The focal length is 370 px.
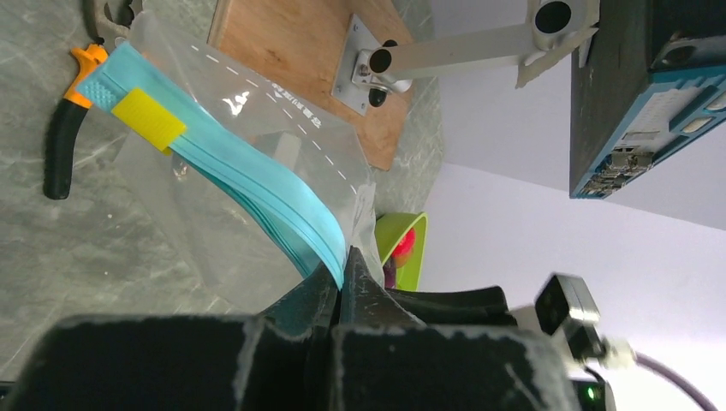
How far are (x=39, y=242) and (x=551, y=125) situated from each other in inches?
33.94

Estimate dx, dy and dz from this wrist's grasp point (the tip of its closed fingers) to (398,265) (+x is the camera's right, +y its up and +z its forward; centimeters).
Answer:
(8.4, -10.6, 63.7)

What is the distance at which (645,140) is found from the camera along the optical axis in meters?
0.229

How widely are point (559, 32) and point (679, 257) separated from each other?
0.819 meters

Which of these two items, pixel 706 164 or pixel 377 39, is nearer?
pixel 377 39

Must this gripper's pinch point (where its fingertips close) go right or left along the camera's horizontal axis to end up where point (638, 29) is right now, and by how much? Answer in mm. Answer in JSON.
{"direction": "right", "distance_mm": 121}

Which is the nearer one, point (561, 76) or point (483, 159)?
point (561, 76)

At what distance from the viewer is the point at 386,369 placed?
31mm

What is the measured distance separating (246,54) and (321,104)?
0.428ft

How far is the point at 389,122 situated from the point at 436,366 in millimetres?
620

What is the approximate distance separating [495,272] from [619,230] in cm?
31.8

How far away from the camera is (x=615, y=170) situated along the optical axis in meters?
0.289

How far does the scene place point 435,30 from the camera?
0.731 meters

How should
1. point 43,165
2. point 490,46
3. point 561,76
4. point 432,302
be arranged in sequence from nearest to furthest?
point 43,165 < point 432,302 < point 490,46 < point 561,76

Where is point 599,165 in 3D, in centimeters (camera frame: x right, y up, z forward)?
(19.4, 3.4, 29.9)

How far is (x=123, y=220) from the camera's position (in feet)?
0.891

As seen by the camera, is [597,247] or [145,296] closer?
[145,296]

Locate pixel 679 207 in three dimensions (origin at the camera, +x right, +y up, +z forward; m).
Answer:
(0.733, 0.001, 0.843)

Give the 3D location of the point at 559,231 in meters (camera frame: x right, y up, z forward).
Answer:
(0.502, -0.060, 0.934)

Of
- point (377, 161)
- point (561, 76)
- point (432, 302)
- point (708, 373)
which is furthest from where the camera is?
point (708, 373)

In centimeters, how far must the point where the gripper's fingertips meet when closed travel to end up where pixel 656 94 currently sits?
14.3

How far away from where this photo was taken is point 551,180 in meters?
0.959

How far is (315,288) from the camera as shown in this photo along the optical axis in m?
0.095

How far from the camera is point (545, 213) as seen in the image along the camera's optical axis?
0.964 m

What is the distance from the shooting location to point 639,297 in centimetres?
82.4

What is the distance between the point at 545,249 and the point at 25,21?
3.251 ft

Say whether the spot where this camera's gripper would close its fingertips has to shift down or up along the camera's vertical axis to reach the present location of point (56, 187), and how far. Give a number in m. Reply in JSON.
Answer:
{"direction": "up", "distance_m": 0.029}
